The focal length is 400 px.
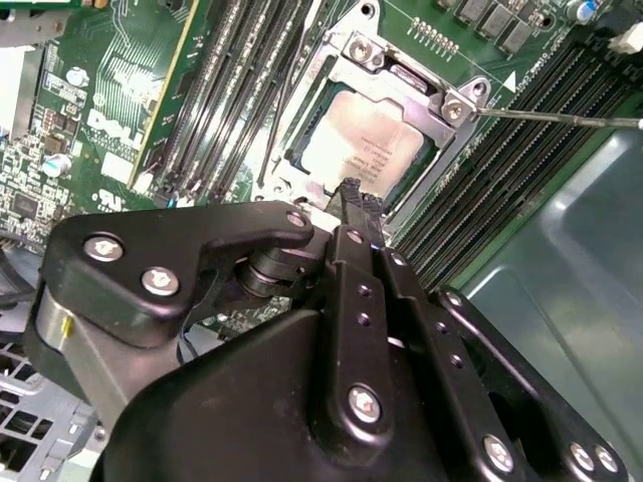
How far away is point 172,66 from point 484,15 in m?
0.12

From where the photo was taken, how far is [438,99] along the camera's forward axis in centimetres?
16.7

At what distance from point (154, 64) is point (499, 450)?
0.582ft

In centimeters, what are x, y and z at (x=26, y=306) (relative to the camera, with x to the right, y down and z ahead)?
(-19.2, 4.4, 25.8)

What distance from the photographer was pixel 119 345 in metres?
0.07

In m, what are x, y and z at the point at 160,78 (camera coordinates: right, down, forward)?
(-0.068, -0.068, 0.168)

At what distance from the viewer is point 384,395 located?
0.217 feet

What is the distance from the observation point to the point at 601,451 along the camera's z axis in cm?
8.2

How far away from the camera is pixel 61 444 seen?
212 millimetres

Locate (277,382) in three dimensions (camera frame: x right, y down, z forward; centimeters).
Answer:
(-0.7, 2.4, 6.8)

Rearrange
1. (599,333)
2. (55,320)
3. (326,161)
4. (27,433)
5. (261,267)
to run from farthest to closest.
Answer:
1. (27,433)
2. (326,161)
3. (599,333)
4. (261,267)
5. (55,320)

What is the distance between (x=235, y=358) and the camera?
68 millimetres

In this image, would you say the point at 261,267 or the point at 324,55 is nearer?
the point at 261,267

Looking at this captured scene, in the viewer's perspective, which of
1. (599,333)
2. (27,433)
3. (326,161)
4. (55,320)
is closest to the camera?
(55,320)

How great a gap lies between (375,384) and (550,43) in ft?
0.52

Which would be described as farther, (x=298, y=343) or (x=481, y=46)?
(x=481, y=46)

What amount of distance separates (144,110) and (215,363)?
0.484 ft

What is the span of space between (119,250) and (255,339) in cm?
3.0

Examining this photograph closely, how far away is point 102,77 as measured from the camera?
169 millimetres

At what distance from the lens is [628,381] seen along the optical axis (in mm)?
125

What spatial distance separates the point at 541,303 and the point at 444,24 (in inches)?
4.78

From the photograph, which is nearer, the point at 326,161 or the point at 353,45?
the point at 353,45

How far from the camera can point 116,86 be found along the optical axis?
17.0cm
